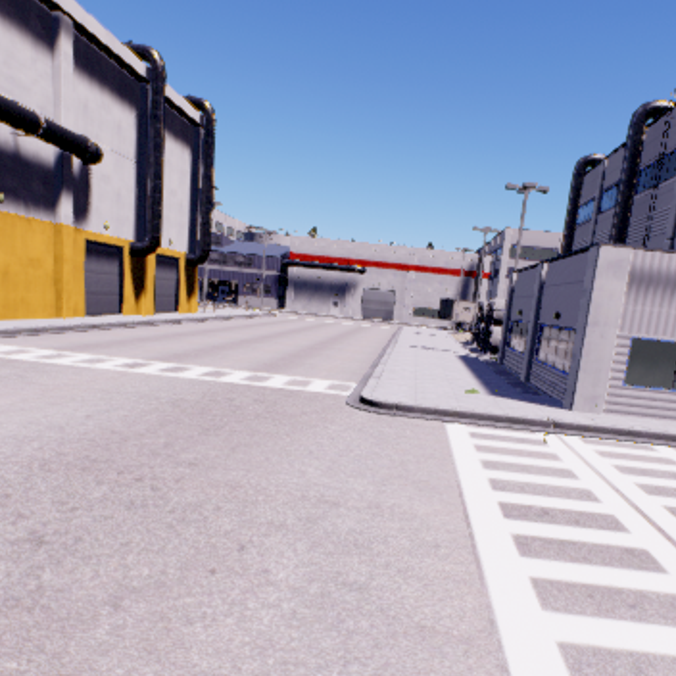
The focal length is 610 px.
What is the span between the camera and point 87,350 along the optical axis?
79.9 feet

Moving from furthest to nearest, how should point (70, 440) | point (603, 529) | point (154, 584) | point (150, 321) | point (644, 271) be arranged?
point (150, 321) → point (644, 271) → point (70, 440) → point (603, 529) → point (154, 584)

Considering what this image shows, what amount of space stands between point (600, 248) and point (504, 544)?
12.8m

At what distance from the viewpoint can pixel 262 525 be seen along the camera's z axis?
7.68 meters

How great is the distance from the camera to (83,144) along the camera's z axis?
34.5m

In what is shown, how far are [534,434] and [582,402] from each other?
3.76 metres

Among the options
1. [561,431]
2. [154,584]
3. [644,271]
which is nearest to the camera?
[154,584]

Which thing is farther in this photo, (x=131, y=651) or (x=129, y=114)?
(x=129, y=114)

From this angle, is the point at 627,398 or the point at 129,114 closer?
the point at 627,398

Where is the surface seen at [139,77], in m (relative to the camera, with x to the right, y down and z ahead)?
(-12.44, -15.99, 43.12)

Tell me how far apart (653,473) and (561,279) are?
11805 millimetres

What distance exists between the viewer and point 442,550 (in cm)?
728

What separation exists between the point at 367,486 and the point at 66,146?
2974 centimetres

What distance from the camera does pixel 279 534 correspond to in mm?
7400

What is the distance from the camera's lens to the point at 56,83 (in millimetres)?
34464

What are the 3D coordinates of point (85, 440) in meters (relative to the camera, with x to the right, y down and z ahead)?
(-4.48, 1.91, 11.12)

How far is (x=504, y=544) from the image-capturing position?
7622 millimetres

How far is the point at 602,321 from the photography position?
18005 mm

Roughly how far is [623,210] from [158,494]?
3764 centimetres

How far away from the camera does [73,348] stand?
2457 centimetres

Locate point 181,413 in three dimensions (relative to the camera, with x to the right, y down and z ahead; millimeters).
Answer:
(-3534, 1827, 14154)

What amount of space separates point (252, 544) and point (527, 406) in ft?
43.6

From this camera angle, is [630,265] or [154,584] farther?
[630,265]
